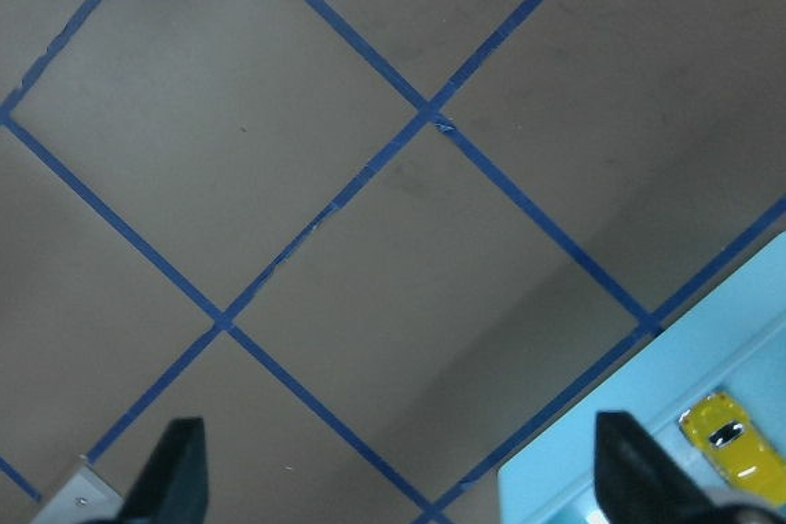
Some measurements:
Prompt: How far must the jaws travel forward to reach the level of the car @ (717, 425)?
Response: 30.1 centimeters.

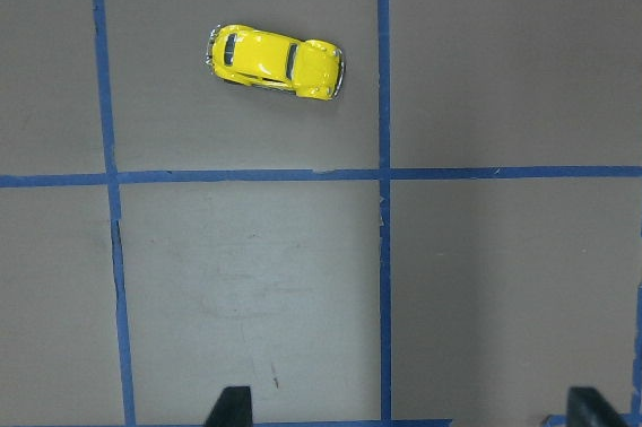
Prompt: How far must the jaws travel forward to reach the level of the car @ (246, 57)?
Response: 29.2 centimeters.

